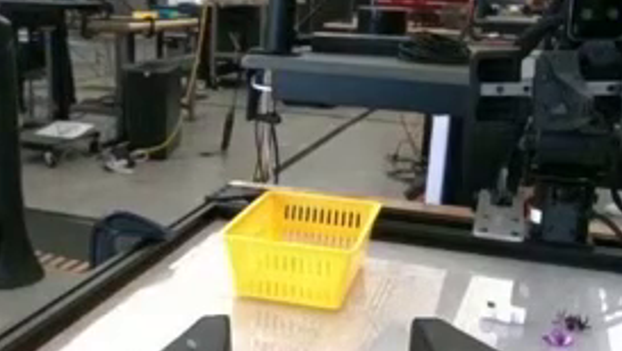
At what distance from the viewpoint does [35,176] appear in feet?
13.256

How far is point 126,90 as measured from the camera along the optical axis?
4.620 meters

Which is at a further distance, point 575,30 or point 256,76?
point 256,76

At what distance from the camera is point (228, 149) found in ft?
16.048

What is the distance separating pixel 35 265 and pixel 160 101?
6.654 ft

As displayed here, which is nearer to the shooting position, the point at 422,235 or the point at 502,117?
the point at 502,117

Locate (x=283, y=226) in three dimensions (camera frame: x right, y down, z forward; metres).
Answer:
(-0.028, 0.051, 0.730)

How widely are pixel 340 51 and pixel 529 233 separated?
0.633 metres

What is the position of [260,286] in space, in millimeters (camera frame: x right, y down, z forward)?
(-42, 91, 604)

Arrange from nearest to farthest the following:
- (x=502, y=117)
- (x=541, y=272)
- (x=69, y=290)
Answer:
(x=69, y=290)
(x=502, y=117)
(x=541, y=272)

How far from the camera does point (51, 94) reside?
175.87 inches

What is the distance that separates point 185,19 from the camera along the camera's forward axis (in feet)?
16.221

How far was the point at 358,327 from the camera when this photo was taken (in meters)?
0.568

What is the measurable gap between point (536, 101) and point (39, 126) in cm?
433.3

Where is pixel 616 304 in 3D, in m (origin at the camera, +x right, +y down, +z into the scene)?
(0.261, 0.111, 0.647)

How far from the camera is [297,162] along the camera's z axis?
13.822 ft

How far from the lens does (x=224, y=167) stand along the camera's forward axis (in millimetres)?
4467

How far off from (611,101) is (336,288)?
0.840ft

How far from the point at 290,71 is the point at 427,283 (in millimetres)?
581

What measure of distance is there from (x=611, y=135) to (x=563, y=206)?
8.4 cm

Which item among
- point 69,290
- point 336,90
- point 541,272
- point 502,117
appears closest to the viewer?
point 69,290

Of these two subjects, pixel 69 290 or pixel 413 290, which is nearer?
pixel 69 290

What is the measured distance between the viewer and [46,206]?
3.579 meters
